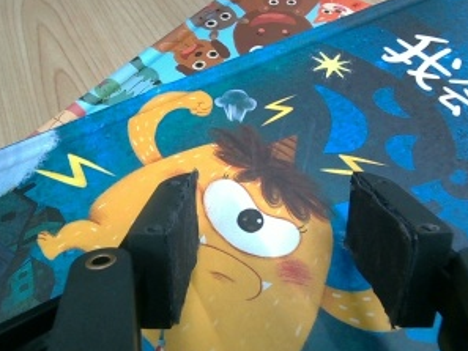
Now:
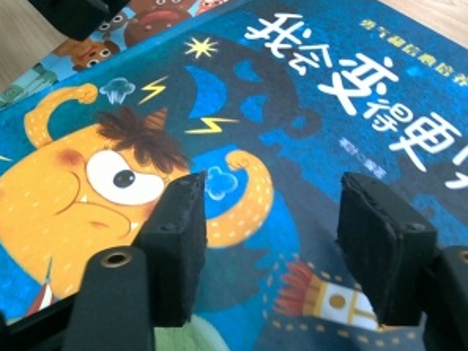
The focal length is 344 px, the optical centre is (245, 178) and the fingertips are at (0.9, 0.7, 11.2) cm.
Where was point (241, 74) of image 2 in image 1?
[383, 105]
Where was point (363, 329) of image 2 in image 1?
out of view
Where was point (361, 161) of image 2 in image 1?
out of view
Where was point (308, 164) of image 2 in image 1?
out of view
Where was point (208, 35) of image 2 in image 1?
[338, 51]
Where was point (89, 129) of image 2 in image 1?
[204, 149]
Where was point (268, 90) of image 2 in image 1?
[417, 130]
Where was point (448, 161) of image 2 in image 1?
out of view
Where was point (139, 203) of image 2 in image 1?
[271, 256]
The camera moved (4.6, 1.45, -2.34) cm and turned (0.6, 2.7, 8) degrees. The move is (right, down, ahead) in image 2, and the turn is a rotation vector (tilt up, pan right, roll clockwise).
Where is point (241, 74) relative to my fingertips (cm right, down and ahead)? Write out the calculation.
Same point in image 1: (383, 105)
Lens distortion: small
Corrected for the turn = (383, 105) rotated by (-0.6, -2.7, -8) degrees = (353, 93)
Parallax in x = 353 - 241 = 112 px
Pixels from centre = 353 - 245 = 108 px
Depth = (focal length * move right - pixels from centre * move ahead) / parallax = (344 * 4.6 - 108 * (-2.34)) / 112 = (1582.4 - (-252.72)) / 112 = 1835.12 / 112 = 16.4 cm
Right of the camera = (x - centre x) * depth / focal length = (241 - 245) * 16.4 / 344 = -0.2 cm
Down from the camera = (y - centre y) * depth / focal length = (74 - 178) * 16.4 / 344 = -5.0 cm
Offset = (right, down, depth) - fingertips = (-0.2, -5.0, 16.4) - (0.9, 0.7, 11.2) = (-1.1, -5.7, 5.2) cm
Between the fingers? no
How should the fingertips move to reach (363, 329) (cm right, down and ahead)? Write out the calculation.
Same point in image 1: out of view, so can't triangulate
Depth ≈ 10.3 cm
Right of the camera = (x - centre x) * depth / focal length = (363 - 245) * 10.3 / 344 = 3.5 cm
Down from the camera = (y - centre y) * depth / focal length = (329 - 178) * 10.3 / 344 = 4.5 cm
Offset = (right, down, depth) - fingertips = (3.5, 4.5, 10.3) - (0.9, 0.7, 11.2) = (2.6, 3.8, -0.9) cm
Between the fingers? no
